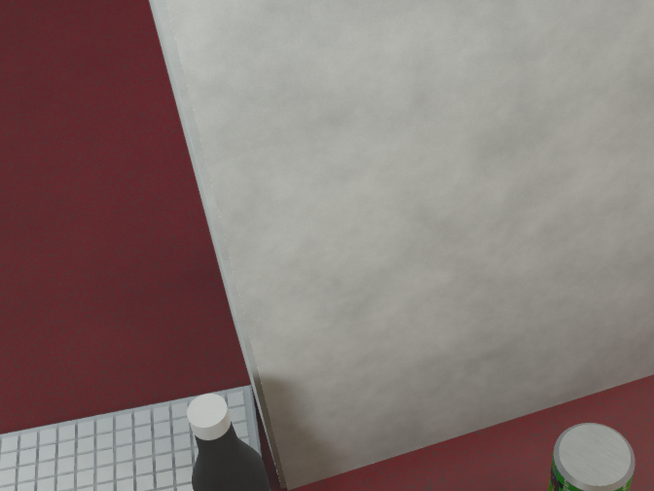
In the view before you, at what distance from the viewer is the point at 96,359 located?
1052 mm

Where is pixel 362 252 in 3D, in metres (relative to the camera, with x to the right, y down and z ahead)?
(0.027, 0.005, 0.716)

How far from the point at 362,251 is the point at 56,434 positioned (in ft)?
1.429

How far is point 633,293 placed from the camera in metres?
0.856

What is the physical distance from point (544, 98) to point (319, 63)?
173mm

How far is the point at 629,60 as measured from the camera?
65.7cm

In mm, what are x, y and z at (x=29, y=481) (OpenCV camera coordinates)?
(-288, 229, 938)

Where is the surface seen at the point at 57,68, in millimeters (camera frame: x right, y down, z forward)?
(-402, -264, 1443)

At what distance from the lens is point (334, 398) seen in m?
0.836

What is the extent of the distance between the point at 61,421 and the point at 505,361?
0.464 m

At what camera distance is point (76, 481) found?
0.933m

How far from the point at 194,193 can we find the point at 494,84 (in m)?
0.651

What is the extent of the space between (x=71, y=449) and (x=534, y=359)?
462 mm

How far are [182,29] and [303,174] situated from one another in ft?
0.465

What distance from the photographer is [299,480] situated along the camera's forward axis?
2.994 feet

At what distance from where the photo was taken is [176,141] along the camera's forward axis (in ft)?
4.260

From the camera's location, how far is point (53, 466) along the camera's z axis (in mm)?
944

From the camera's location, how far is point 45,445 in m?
0.965
